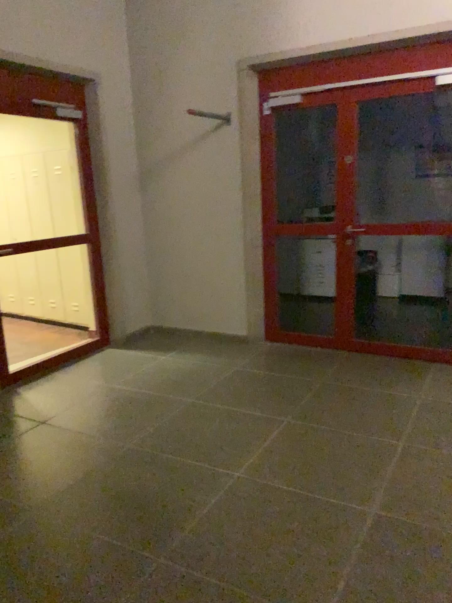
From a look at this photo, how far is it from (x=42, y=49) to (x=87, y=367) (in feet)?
8.63

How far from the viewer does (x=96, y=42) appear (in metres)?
4.60

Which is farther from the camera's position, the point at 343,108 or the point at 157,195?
the point at 157,195

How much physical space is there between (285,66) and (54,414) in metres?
3.23

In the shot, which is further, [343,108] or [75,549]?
[343,108]

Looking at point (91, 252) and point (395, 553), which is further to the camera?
point (91, 252)

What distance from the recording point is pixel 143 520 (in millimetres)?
2256

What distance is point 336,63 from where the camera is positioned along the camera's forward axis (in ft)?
13.0

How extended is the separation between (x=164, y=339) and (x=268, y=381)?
1482mm

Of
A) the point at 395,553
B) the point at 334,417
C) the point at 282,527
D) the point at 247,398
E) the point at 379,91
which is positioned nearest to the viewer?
the point at 395,553

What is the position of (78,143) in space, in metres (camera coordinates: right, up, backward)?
(-1.33, 1.37, -4.55)

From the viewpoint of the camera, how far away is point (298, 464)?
2.65 metres

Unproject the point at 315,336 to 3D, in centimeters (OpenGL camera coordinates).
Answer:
(82, -38, -457)

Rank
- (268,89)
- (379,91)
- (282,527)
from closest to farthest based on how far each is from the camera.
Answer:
1. (282,527)
2. (379,91)
3. (268,89)

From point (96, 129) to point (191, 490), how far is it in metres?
3.44

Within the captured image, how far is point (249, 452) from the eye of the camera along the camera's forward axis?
2795 mm

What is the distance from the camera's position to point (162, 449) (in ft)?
9.39

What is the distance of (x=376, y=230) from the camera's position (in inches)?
164

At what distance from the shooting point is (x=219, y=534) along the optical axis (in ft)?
7.02

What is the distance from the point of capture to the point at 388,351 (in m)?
4.23

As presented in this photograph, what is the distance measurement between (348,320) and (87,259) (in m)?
2.49

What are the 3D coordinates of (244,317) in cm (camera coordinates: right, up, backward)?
(19, -22, -482)

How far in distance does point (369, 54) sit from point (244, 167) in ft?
4.33
